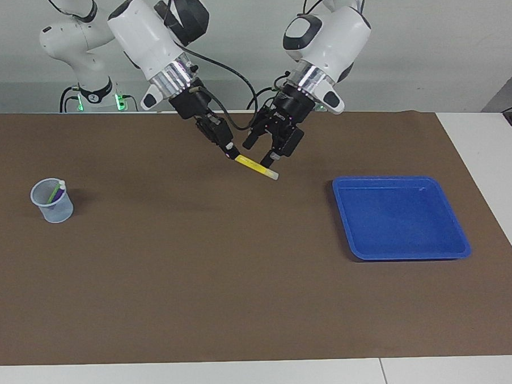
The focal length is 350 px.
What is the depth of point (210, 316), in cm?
84.1
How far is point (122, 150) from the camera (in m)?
1.135
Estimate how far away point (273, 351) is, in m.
0.795
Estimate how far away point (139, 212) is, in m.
1.001
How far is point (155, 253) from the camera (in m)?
0.929
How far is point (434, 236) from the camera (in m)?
0.974
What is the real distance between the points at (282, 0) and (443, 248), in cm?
120.9
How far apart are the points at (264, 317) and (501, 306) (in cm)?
59.7
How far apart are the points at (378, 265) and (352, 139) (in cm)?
44.3
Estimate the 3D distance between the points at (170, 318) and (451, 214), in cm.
83.4
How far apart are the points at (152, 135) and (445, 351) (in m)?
0.989
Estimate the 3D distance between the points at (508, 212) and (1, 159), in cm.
155.5
